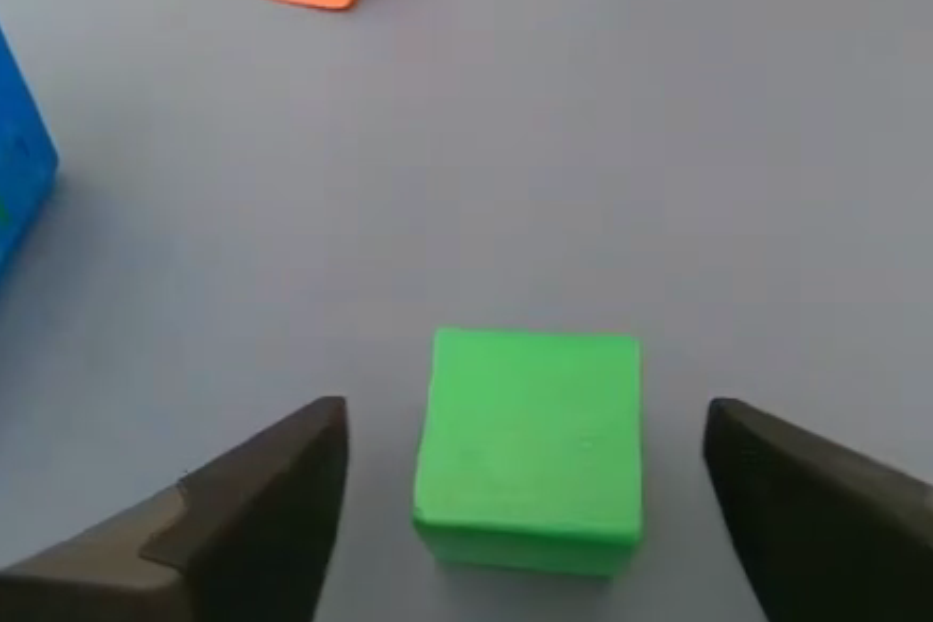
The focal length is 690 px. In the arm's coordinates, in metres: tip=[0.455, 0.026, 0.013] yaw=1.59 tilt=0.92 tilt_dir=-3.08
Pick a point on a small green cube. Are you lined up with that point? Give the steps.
Small green cube: at (529, 446)
Going straight down, the gripper lands at: (529, 438)
Gap right in the image ≈ -0.001 m
Gap up in the image ≈ -0.006 m
Image right, in the arm's axes = (cos(yaw), sin(yaw)) = (cos(1.59), sin(1.59)) = (-0.019, 1.000)
Image up, in the arm's axes = (-sin(yaw), cos(yaw)) = (-1.000, -0.019)
Move = gap right * image right + gap up * image up = -0.001 * (-0.019, 1.000) + (-0.006) * (-1.000, -0.019) = (0.006, -0.001) m
Goal = tip + move = (0.455, 0.026) + (0.006, -0.001) = (0.461, 0.025) m
Length of the move = sqrt(0.006^2 + (-0.001)^2) = 0.006 m
Lined up (within 0.02 m)? 0.006 < 0.02, so yes
